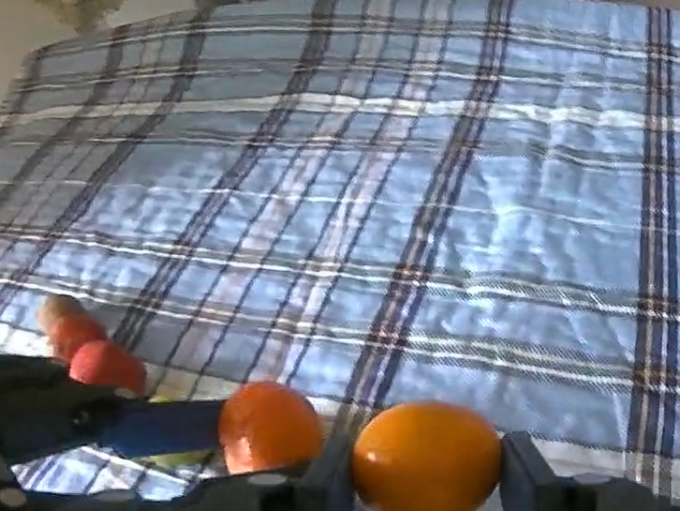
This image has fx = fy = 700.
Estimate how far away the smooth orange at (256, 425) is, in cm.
23.1
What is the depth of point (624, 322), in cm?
26.6
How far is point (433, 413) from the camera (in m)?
0.13
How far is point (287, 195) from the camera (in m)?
0.36
